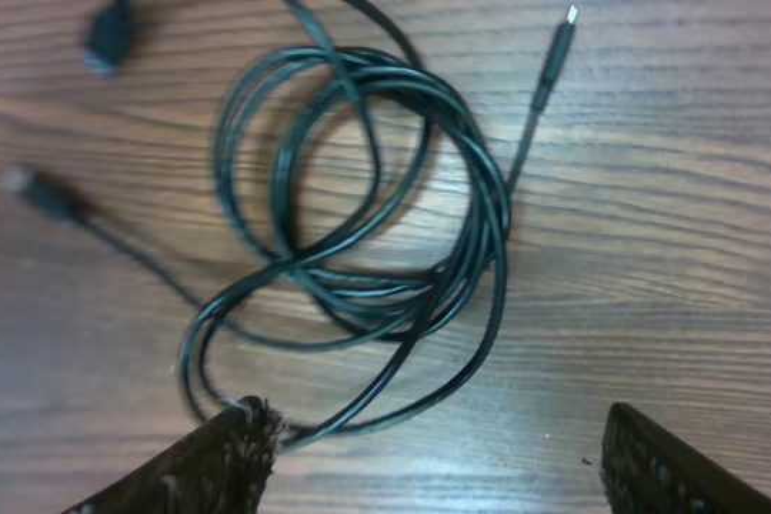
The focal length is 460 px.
fingertips to the small plug @ (109, 40) under 5 in? Reply YES or NO.
NO
